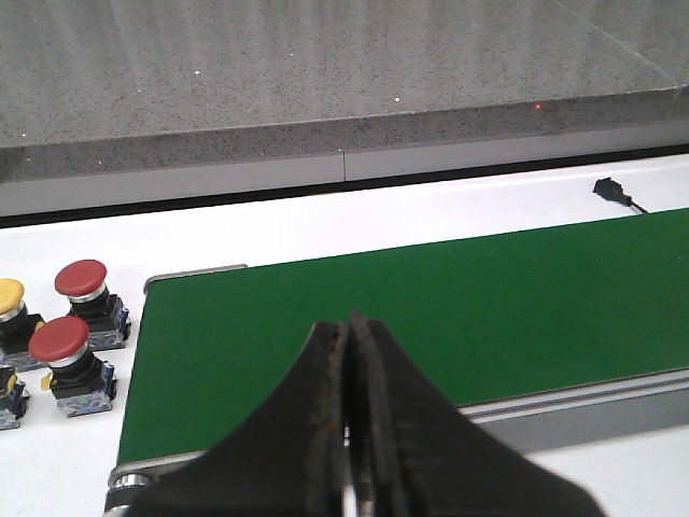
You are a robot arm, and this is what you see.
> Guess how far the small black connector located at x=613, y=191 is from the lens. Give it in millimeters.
581 mm.
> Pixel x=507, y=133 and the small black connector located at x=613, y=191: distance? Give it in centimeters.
13.0 cm.
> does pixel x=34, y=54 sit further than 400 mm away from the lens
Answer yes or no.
Yes.
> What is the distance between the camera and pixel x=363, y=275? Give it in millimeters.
409 mm.
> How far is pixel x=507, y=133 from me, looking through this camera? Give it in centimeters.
59.1 cm.
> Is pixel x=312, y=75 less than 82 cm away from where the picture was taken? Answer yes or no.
Yes.
